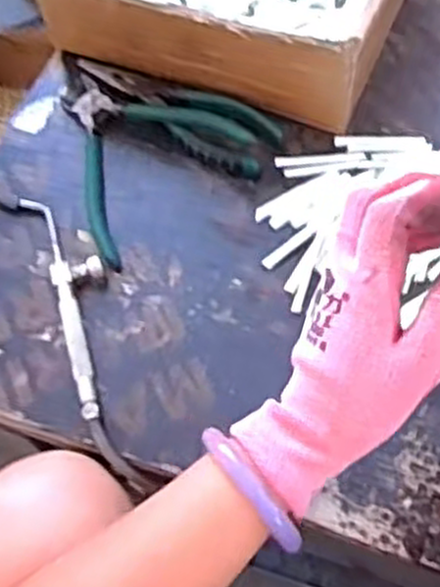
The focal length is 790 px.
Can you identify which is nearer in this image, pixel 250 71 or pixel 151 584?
pixel 151 584

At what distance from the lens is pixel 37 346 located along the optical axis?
19.64 inches

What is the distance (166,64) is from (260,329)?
0.693 feet

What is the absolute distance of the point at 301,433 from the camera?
35.4 cm

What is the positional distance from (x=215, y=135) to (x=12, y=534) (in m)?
0.283

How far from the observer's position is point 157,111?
0.550m

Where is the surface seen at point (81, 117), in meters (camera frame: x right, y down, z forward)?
(-0.097, -0.125, 0.563)

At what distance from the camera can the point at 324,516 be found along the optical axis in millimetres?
437

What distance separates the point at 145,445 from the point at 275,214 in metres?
0.172

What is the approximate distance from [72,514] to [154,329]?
132 millimetres

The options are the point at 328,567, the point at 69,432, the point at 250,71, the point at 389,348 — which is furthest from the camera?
the point at 328,567

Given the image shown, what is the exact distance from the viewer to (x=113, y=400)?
47.5 centimetres

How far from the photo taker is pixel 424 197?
0.349 m

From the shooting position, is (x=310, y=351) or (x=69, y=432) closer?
(x=310, y=351)

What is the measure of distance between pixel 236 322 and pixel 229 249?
0.171 ft

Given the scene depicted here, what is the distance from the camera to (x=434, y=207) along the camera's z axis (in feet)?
1.164

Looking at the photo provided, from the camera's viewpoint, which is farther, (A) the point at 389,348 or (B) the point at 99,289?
(B) the point at 99,289

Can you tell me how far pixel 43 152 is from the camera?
1.857ft

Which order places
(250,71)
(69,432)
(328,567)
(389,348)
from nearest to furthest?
(389,348) < (69,432) < (250,71) < (328,567)

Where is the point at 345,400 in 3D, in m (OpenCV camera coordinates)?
(0.056, 0.047, 0.347)

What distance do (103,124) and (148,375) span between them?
19.0cm

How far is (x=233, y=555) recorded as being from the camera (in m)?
0.367

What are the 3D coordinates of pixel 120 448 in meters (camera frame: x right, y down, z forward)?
(-0.057, 0.089, 0.466)
